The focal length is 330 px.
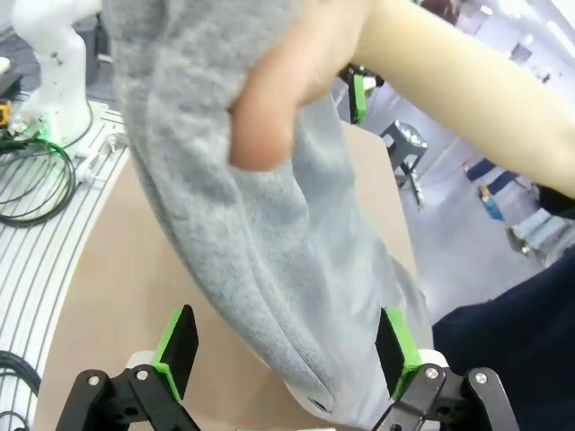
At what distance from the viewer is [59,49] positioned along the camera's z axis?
1.519 feet

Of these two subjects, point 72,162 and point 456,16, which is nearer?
point 72,162

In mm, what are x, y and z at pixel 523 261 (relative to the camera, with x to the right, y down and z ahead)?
(2383, 389, 2659)

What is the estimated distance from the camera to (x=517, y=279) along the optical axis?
241.7 centimetres

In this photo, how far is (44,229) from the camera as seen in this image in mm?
520

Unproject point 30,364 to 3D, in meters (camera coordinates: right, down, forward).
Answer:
(-0.419, 0.230, 0.374)

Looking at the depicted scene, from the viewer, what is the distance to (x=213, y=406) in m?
0.348

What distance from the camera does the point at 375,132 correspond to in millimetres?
2807

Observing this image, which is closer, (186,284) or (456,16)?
(186,284)

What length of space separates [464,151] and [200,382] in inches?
160.14

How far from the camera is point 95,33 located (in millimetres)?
1623

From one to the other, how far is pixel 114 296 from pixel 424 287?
188.6cm

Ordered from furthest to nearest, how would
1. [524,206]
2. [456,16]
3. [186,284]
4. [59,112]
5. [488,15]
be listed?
[488,15], [524,206], [456,16], [59,112], [186,284]

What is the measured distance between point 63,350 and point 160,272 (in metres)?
0.176

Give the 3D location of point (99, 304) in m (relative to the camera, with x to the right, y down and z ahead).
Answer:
(-0.244, 0.106, 0.364)

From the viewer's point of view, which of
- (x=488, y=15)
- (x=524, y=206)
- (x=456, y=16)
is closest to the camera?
(x=456, y=16)

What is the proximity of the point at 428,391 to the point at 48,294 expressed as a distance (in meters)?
0.601

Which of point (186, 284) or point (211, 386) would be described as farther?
point (186, 284)

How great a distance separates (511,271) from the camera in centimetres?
245.6

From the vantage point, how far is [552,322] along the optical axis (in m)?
0.344

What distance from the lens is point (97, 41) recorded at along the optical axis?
174.4 cm

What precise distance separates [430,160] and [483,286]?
1.369 metres

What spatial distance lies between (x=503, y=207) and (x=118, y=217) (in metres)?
3.842
